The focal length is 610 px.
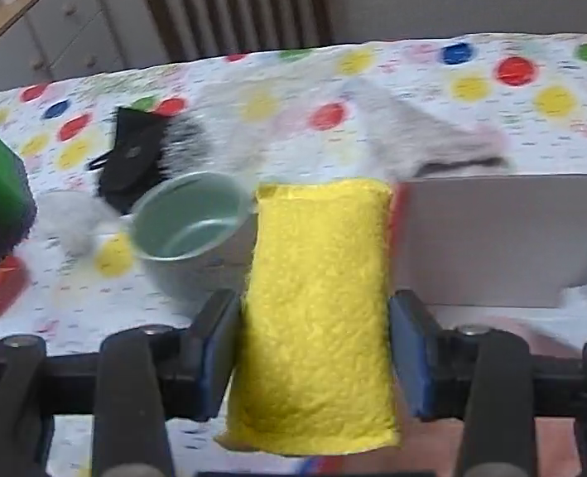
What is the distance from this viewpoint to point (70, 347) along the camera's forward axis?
0.45 metres

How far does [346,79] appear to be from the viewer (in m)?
0.63

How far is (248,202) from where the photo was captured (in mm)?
413

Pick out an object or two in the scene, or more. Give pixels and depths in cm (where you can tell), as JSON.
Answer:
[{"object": "yellow sponge", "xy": [317, 315], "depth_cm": 14.1}, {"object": "grey towel", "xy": [421, 132], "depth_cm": 49.5}, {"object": "green mug", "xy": [190, 231]}]

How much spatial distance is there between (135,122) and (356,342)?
52.6 centimetres

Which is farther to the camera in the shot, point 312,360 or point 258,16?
point 258,16

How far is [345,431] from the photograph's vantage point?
0.428 ft

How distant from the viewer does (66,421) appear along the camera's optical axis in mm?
395

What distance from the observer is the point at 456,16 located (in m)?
1.31

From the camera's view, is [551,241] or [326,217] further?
[551,241]

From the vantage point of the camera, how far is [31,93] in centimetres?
81.1

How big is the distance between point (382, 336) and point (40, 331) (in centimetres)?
40.1

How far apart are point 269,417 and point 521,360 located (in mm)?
62

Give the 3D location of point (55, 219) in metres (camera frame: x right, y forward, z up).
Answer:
(-0.229, 0.566, 0.014)

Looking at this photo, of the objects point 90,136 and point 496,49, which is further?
point 90,136

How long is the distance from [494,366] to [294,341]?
0.06 meters

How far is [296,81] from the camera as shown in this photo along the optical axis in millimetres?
651

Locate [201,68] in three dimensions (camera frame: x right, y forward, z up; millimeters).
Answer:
(-114, 731, 206)
